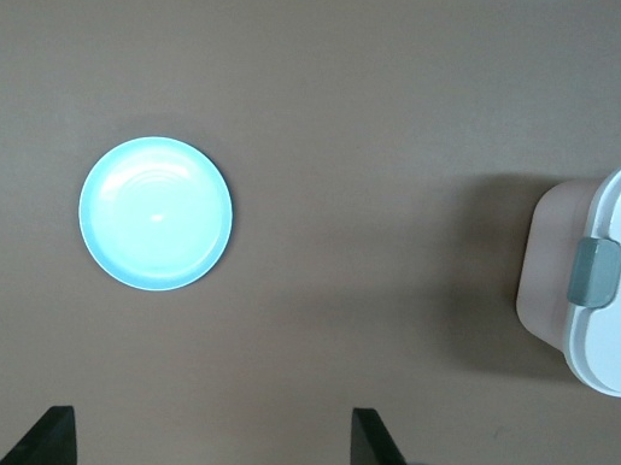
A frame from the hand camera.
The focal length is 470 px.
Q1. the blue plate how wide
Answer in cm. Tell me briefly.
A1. Looks like 18.7 cm.

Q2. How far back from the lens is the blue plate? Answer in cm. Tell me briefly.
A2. 57.8 cm from the camera.

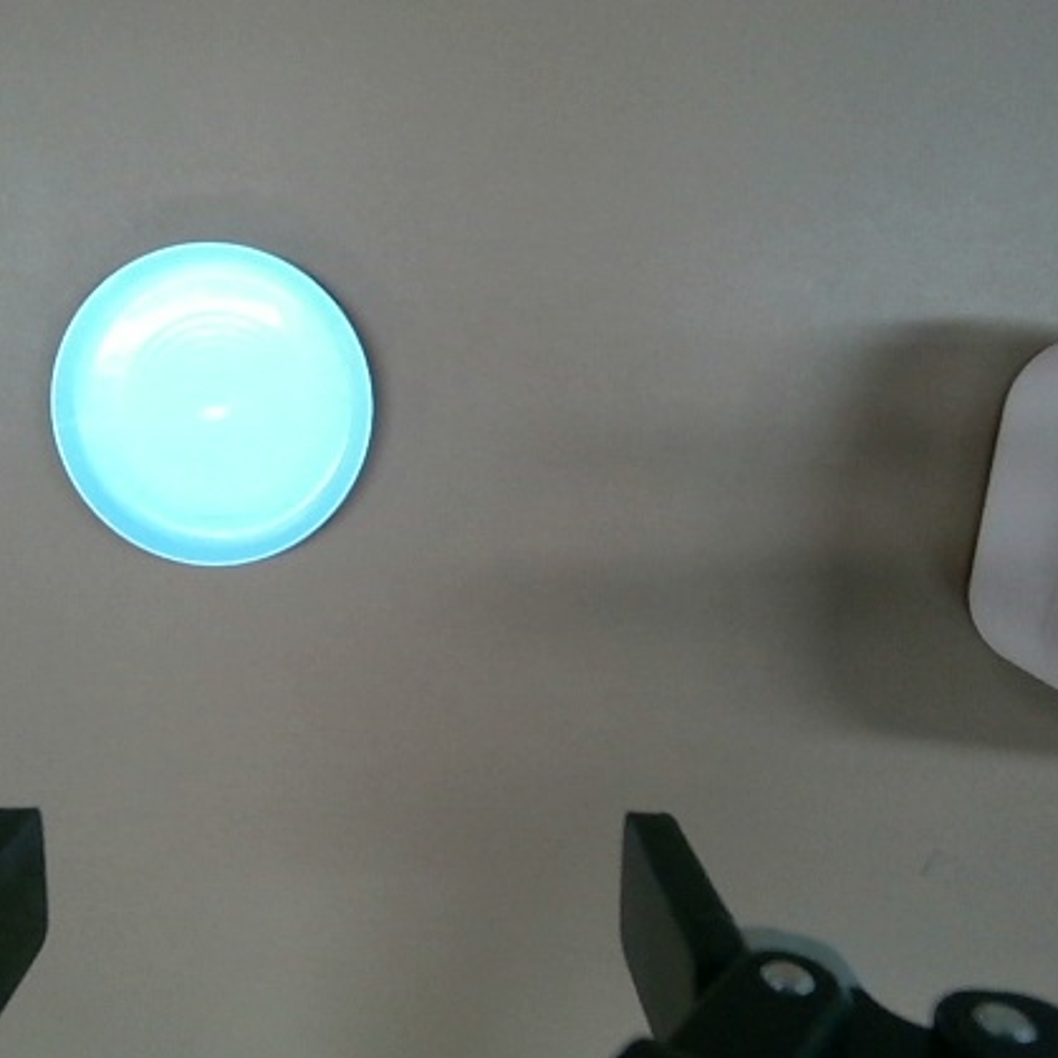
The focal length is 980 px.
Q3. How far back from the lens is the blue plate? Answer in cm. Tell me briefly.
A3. 57.6 cm from the camera.

